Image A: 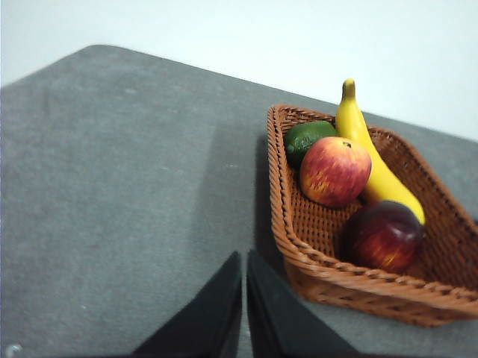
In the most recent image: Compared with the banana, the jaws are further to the left in the image.
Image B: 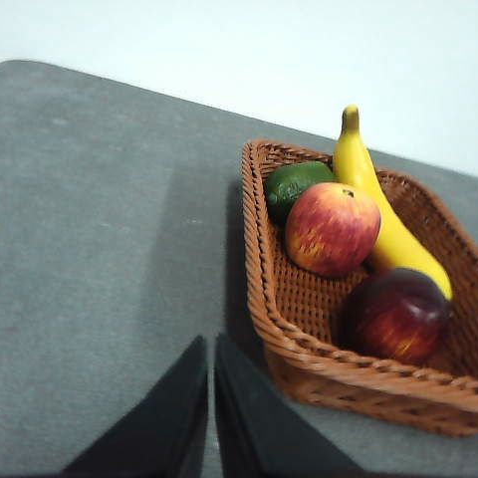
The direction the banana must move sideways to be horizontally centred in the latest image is left.
